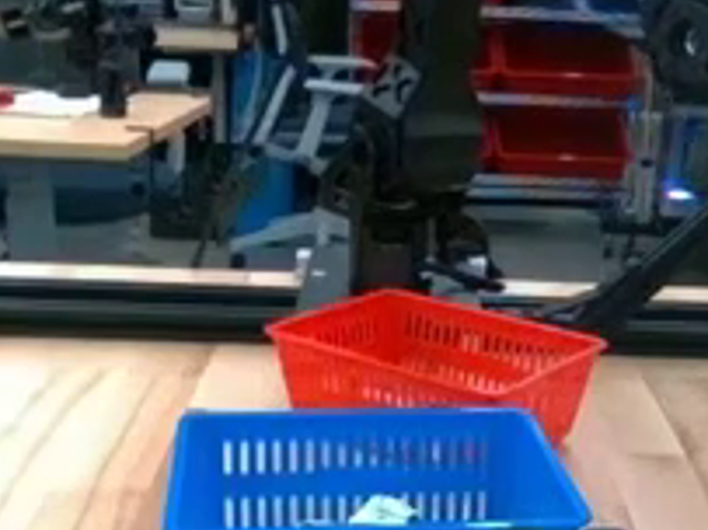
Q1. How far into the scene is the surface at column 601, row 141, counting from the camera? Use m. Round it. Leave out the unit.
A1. 5.14

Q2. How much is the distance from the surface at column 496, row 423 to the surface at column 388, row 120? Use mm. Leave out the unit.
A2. 277

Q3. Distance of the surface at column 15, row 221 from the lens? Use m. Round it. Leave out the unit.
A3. 2.76

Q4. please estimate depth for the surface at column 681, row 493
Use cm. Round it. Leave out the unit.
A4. 55

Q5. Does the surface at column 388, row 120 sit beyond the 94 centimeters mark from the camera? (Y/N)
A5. N.

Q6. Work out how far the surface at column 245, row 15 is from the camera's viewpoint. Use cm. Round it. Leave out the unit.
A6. 511

